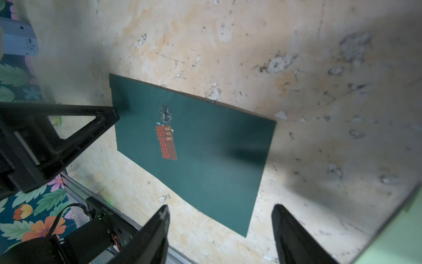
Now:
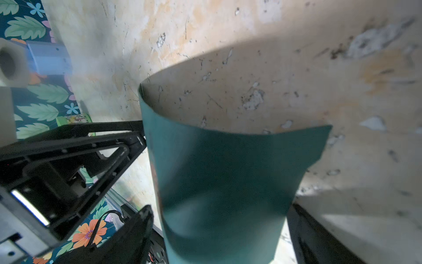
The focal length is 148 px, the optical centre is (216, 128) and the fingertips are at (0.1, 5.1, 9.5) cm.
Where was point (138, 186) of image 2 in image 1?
[108, 175]
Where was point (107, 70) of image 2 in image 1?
[83, 57]
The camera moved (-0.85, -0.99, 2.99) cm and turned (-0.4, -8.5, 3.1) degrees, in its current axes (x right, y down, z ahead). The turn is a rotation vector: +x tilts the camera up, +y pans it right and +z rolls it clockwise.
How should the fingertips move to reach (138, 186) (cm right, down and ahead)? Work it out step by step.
Same point in image 1: (108, 175)
Lens distortion: small
Without the rotation = (108, 175) rotated by (0.4, 8.5, -3.1) degrees = (141, 175)
Parallax in y = 175 − 186 = -11 px
Pixels from centre = 175 − 128 = 47 px
Depth = (focal length × move down − pixels from centre × move ahead) ÷ parallax = (148 × (-0.99) − 47 × 2.99) ÷ (-11) = (-146.52 − 140.53) ÷ (-11) = -287.05 ÷ (-11) = 26.1 cm
Right of the camera ≈ -13.8 cm
Down from the camera ≈ 9.5 cm
From the fingertips = (right, down, depth) − fingertips = (-13.8, 9.5, 26.1) − (0.1, 5.1, 9.5) = (-13.9, 4.4, 16.6) cm
Between the fingers? no
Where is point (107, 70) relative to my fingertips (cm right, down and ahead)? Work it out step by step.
Same point in image 1: (83, 57)
Lens distortion: small
Without the rotation = (83, 57) rotated by (0.4, 8.5, -3.1) degrees = (115, 70)
Parallax in x = 115 − 107 = 8 px, too small to triangulate
Depth by eye ≈ 21.5 cm
Right of the camera ≈ -16.0 cm
Down from the camera ≈ -7.9 cm
From the fingertips = (right, down, depth) − fingertips = (-16.0, -7.9, 21.5) − (0.1, 5.1, 9.5) = (-16.1, -13.0, 12.0) cm
Between the fingers? no
